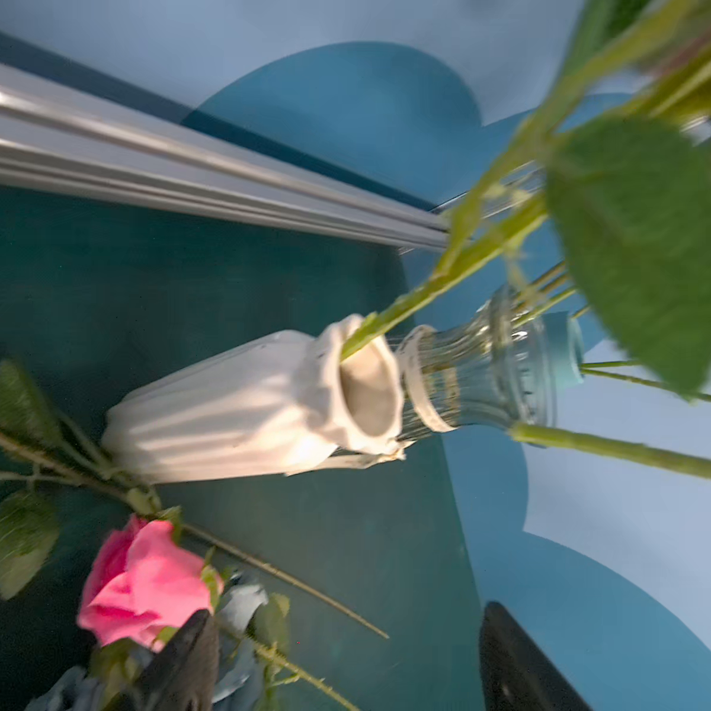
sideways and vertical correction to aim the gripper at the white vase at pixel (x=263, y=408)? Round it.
4 cm to the left / 1 cm up.
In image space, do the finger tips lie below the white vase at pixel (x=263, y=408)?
Yes.
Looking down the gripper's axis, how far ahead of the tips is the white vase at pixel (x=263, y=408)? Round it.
8 cm.
